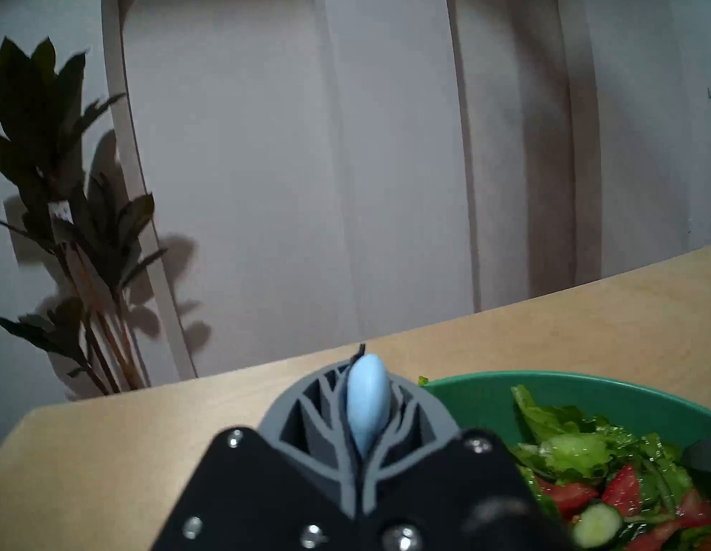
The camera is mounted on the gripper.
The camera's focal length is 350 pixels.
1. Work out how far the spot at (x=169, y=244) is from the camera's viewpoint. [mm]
approximately 1407 millimeters
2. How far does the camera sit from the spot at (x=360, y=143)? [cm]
approximately 130.8 centimeters
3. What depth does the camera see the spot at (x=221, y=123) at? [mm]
approximately 1342 millimeters
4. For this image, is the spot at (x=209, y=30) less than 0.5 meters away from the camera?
no
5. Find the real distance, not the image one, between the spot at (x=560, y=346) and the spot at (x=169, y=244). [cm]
approximately 146.2 centimeters
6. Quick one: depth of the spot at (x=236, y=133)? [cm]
approximately 136.4 centimeters
